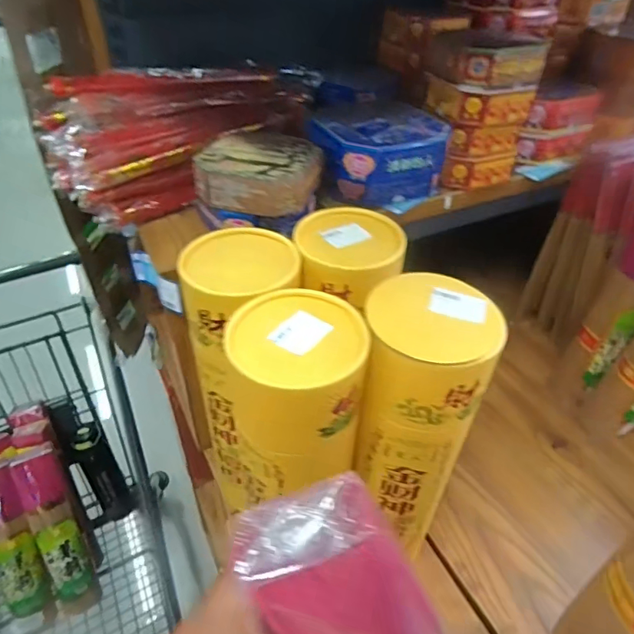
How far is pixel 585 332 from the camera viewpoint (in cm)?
67.1

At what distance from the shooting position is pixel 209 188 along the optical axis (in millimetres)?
456

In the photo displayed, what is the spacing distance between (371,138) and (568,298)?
46.6cm

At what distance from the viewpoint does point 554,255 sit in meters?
0.75

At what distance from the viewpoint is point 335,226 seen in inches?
17.50

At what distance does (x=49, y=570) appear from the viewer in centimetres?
87.4

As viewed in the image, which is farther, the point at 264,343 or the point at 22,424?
the point at 22,424

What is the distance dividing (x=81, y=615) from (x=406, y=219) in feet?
3.06

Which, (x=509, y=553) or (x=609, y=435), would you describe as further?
(x=609, y=435)

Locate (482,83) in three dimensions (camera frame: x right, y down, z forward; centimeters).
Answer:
(17.3, -24.4, 50.4)

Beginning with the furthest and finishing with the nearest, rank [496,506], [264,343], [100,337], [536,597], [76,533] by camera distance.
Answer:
[100,337]
[76,533]
[496,506]
[536,597]
[264,343]

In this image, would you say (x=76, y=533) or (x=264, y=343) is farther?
(x=76, y=533)

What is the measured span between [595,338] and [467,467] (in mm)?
247

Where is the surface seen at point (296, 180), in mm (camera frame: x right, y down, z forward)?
(-19, -127, 449)

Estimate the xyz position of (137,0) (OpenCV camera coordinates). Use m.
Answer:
(-0.207, -0.364, 0.555)

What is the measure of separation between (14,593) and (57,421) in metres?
0.30

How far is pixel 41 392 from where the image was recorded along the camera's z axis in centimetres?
95.6

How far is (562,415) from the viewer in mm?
720

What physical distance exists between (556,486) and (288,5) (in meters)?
0.74

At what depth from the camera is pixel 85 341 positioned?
38.17 inches

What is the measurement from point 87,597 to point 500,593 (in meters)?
0.77

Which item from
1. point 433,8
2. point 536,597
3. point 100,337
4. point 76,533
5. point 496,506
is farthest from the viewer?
point 100,337

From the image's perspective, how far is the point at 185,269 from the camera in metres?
0.40
